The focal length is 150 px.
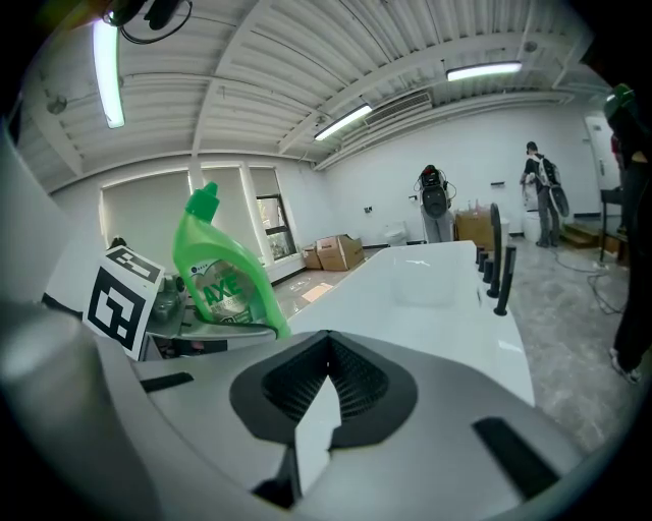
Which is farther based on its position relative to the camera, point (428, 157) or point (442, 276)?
point (428, 157)

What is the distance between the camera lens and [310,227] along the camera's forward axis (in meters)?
3.639

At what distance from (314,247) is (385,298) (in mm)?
2150

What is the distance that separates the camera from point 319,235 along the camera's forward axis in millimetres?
3806

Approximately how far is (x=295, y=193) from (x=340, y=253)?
1866 mm

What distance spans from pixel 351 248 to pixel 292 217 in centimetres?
151.0

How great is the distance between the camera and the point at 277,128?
2226 mm

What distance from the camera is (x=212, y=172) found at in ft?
7.246

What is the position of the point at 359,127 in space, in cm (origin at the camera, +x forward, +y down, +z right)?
(265.0, -272.6, 66.6)

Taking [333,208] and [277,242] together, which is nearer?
[277,242]

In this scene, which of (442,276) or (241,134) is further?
(241,134)

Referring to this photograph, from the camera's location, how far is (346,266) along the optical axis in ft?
8.894

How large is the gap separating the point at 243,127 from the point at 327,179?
8.283ft

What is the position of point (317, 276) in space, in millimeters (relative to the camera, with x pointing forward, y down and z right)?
(2860, 372, -192)

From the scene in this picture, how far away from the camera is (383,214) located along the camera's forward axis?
3368 millimetres

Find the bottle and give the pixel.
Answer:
[220,281]

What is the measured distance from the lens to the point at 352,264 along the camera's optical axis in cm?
285.8

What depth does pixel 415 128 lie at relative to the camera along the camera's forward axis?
226.6 cm
